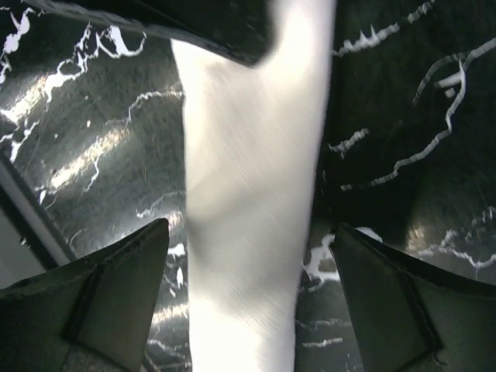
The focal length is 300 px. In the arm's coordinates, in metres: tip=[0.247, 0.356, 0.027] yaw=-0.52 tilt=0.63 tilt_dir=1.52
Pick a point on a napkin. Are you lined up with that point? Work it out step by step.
Napkin: pixel (248, 194)
Going straight down, the gripper lands at: (252, 223)
Offset right in the picture ≈ -0.003 m
Offset up in the picture ≈ 0.015 m
Picture right, in the arm's axes = (cos(yaw), sin(yaw)) = (cos(-0.52), sin(-0.52)) = (0.868, -0.497)
Picture up, in the arm's axes = (-sin(yaw), cos(yaw)) = (0.497, 0.868)
Move = offset right · picture right + offset up · picture up = -0.003 · (0.868, -0.497) + 0.015 · (0.497, 0.868) = (0.005, 0.015) m
Target = tip + move = (0.247, 0.356) + (0.005, 0.015) = (0.252, 0.371) m
Distance to move = √(0.005² + 0.015²) = 0.016 m
Lined up (within 0.02 m)? 0.016 < 0.02, so yes
